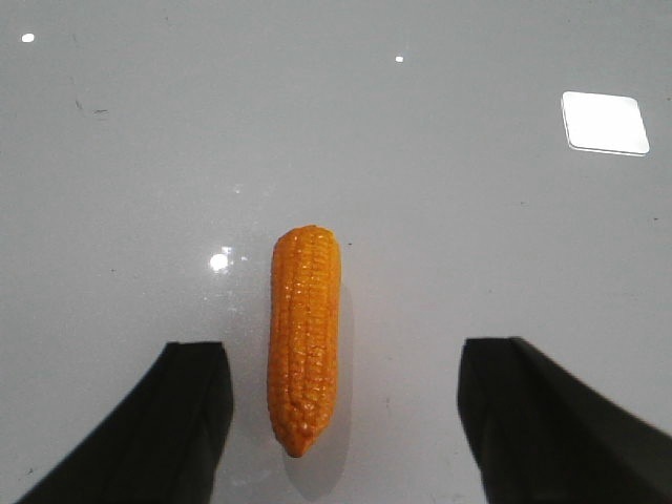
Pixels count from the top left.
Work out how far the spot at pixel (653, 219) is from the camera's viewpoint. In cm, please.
38.5 cm
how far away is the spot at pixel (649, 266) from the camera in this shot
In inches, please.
14.3 in
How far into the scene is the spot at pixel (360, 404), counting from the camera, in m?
0.305 m
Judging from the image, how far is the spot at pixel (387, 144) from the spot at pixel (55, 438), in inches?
12.0 in
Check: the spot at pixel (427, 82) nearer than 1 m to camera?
yes
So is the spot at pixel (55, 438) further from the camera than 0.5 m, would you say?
no
